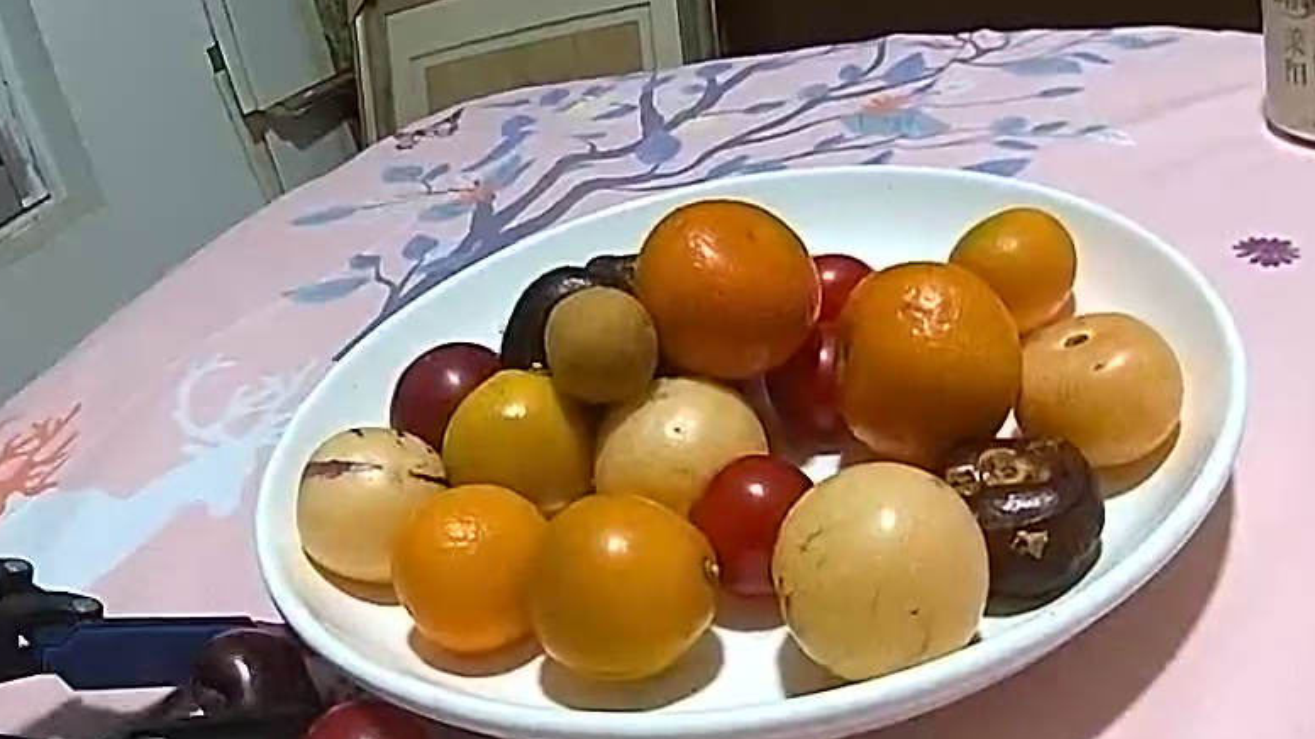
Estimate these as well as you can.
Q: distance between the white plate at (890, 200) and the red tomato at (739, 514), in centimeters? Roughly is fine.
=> My estimate is 18 centimeters.
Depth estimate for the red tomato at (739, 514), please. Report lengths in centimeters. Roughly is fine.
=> I'd estimate 21 centimeters.
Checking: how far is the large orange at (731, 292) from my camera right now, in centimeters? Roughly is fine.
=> Around 24 centimeters.
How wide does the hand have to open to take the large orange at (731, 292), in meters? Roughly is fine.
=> Something like 0.04 meters.
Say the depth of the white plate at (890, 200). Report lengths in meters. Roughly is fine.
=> Estimated at 0.34 meters.
